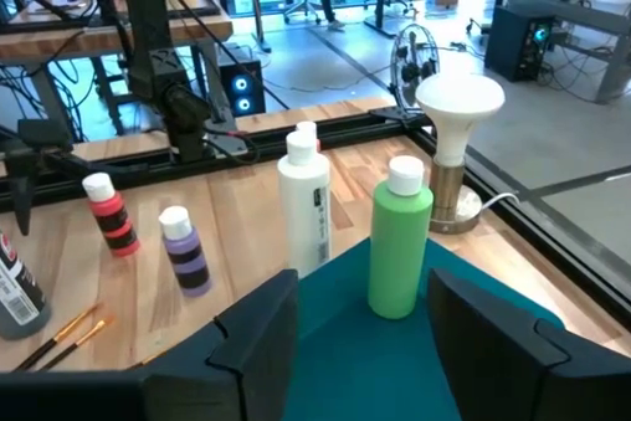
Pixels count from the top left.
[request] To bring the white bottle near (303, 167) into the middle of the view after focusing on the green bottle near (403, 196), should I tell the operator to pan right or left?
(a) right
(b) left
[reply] (b) left
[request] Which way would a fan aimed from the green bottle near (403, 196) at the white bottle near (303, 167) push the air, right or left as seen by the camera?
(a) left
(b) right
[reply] (a) left
